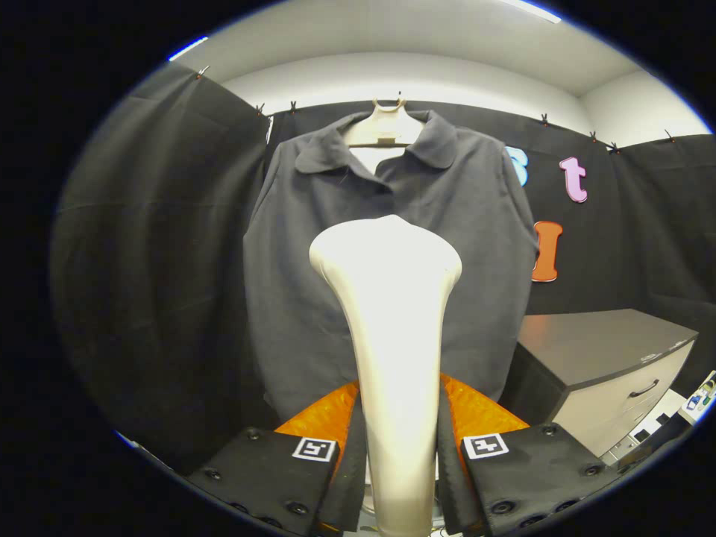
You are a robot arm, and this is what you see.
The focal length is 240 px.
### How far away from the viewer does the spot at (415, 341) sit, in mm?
Its depth is about 105 millimeters.

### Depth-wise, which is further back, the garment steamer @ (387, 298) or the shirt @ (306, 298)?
The shirt.

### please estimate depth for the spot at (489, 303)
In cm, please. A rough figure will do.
Close to 31 centimeters.

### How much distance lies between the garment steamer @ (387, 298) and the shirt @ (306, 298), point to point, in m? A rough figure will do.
Approximately 0.26 meters.

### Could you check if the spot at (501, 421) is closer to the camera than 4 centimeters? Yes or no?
no

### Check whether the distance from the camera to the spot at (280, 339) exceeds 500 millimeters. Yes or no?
no

